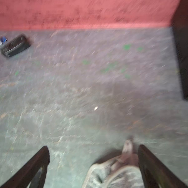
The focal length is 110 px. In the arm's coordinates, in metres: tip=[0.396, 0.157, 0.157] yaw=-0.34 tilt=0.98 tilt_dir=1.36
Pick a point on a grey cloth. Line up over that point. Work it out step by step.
Grey cloth: pixel (115, 171)
Spot straight below the gripper: (107, 154)
Offset right in the picture: about 0.016 m
Offset up in the picture: about -0.023 m
Picture right, in the arm's axes = (cos(yaw), sin(yaw)) = (cos(-0.34), sin(-0.34)) = (0.943, -0.333)
Picture up, in the arm's axes = (-sin(yaw), cos(yaw)) = (0.333, 0.943)
Move = offset right * picture right + offset up * picture up = 0.016 * (0.943, -0.333) + (-0.023) * (0.333, 0.943) = (0.007, -0.027) m
Target = tip + move = (0.396, 0.157) + (0.007, -0.027) = (0.403, 0.130) m
Length of the move = sqrt(0.007^2 + (-0.027)^2) = 0.028 m
Lined up before the move (within 0.02 m)? 0.028 >= 0.02, so no
